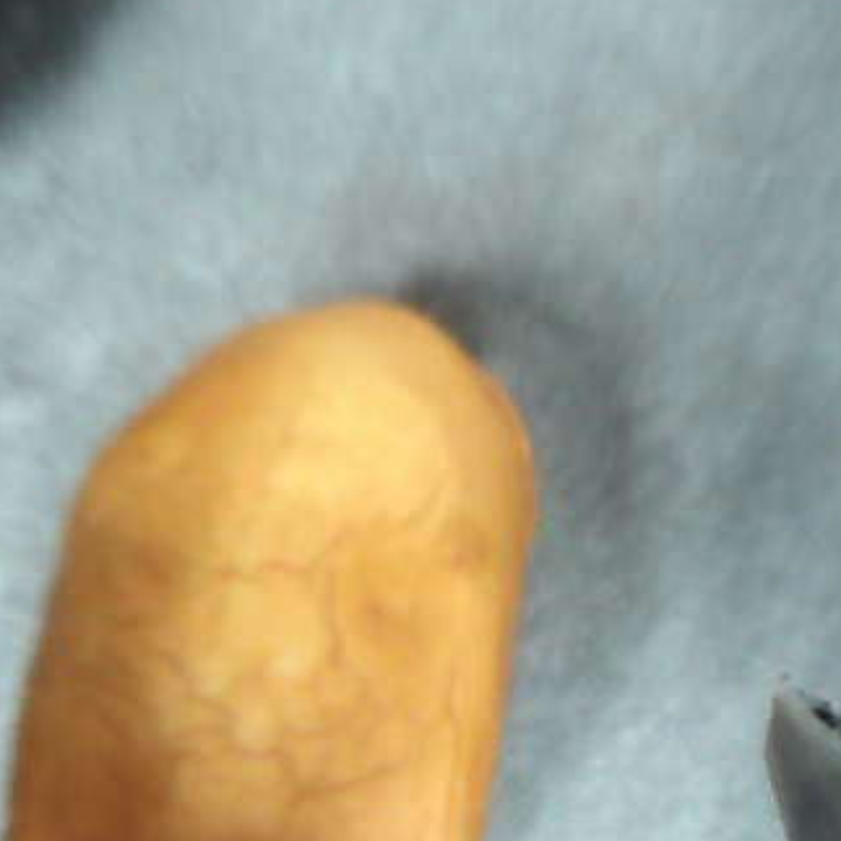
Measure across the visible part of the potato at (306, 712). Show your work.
Real span ≈ 5.0 cm
Edges: (31, 667), (499, 745)
Apparent span = √((499 − 31)² + (745 − 667)²) = 474 px
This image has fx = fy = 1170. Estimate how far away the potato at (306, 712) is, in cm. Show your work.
Distance = focal length × real span ÷ apparent span = 1170 × 5.0 ÷ 474 = 12.3 cm
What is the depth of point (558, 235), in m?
0.166
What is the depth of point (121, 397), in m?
0.173
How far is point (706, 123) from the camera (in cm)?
16.4
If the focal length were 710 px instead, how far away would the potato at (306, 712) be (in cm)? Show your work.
Distance = focal length × real span ÷ apparent span = 710 × 5.0 ÷ 474 = 7.5 cm
